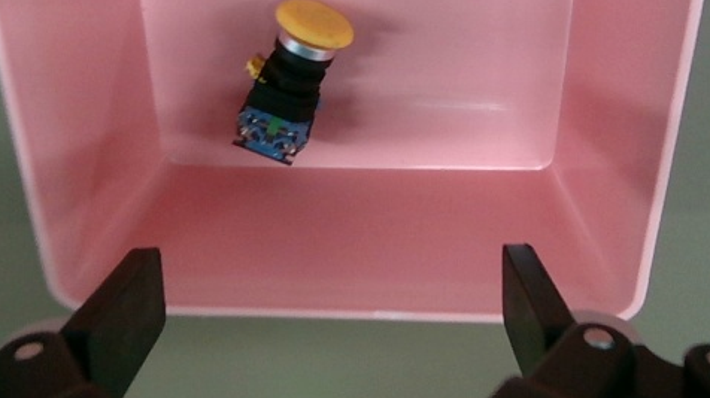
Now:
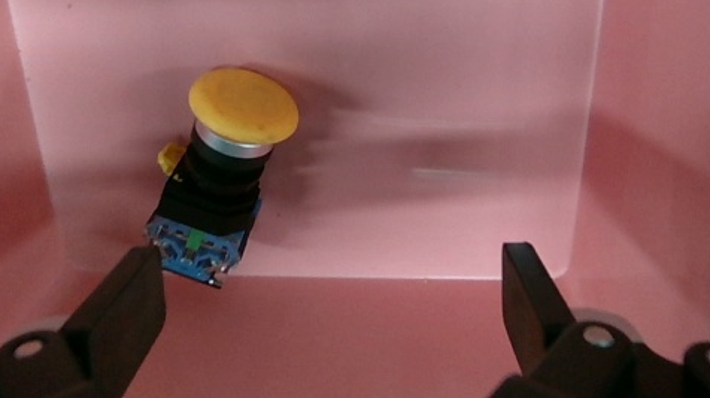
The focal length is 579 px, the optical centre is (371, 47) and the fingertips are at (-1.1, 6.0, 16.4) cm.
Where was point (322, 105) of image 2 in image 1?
[368, 28]
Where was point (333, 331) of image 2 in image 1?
[375, 200]
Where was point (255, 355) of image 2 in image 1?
[318, 214]
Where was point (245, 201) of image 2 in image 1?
[312, 97]
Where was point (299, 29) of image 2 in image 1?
out of view
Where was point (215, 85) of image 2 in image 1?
[294, 7]
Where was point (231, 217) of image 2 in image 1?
[302, 108]
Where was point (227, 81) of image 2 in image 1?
[301, 5]
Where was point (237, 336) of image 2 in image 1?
[303, 202]
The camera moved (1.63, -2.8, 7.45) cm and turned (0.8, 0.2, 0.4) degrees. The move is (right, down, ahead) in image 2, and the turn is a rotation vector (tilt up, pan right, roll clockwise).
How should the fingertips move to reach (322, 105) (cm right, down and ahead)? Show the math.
Match in image 1: (368, 28)
Lens distortion: small
Corrected for the turn = (368, 28) rotated by (-0.8, -0.2, -0.4) degrees = (366, 36)
Parallax in y = 36 - 105 = -69 px
Pixels from centre = 36 - 47 = -11 px
Depth = (focal length × move down - pixels from centre × move ahead) / parallax = (579 × (-2.8) - (-11) × 7.45) / (-69) = (-1621.2 - (-81.95)) / (-69) = -1539.25 / (-69) = 22.3 cm
Right of the camera = (x - centre x) × depth / focal length = (322 - 371) × 22.3 / 579 = -1.9 cm
Down from the camera = (y - centre y) × depth / focal length = (105 - 47) × 22.3 / 579 = 2.2 cm
Offset = (right, down, depth) - fingertips = (-1.9, 2.2, 22.3) - (-1.1, 6.0, 16.4) = (-0.8, -3.8, 5.9) cm
Would closing now pinch that exact spot? no
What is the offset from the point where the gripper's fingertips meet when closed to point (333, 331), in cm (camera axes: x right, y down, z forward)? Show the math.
Match in image 1: (375, 200)
Lens distortion: small
Corrected for the turn = (375, 200) rotated by (-0.8, -0.2, -0.4) degrees = (374, 209)
Parallax in y = 209 - 331 = -122 px
Pixels from centre = 209 - 47 = 162 px
Depth = (focal length × move down - pixels from centre × move ahead) / parallax = (579 × (-2.8) - 162 × 7.45) / (-122) = (-1621.2 - 1206.9) / (-122) = -2828.1 / (-122) = 23.2 cm
Right of the camera = (x - centre x) × depth / focal length = (333 - 371) × 23.2 / 579 = -1.5 cm
Down from the camera = (y - centre y) × depth / focal length = (331 - 47) × 23.2 / 579 = 11.4 cm
Offset = (right, down, depth) - fingertips = (-1.5, 11.4, 23.2) - (-1.1, 6.0, 16.4) = (-0.4, 5.4, 6.8) cm
Would closing now pinch that exact spot? no
